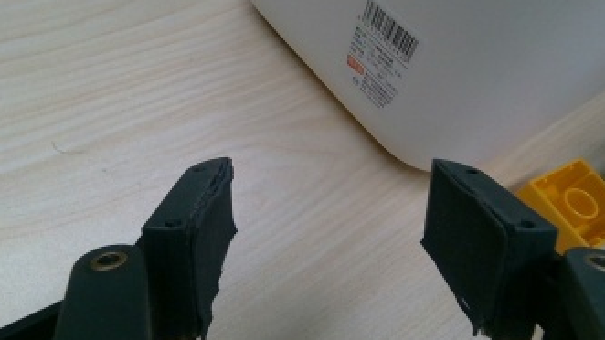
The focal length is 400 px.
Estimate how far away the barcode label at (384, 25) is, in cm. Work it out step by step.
True span ≈ 2.3 cm
Edge pixels: (365, 6), (412, 53)
Span in pixels = √((412 - 365)² + (53 - 6)²) = 66 px
Depth = focal length · true span / span in pixels = 400 · 2.3 / 66 = 13.9 cm
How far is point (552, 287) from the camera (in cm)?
6.7
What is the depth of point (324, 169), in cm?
17.1
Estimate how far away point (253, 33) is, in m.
0.213
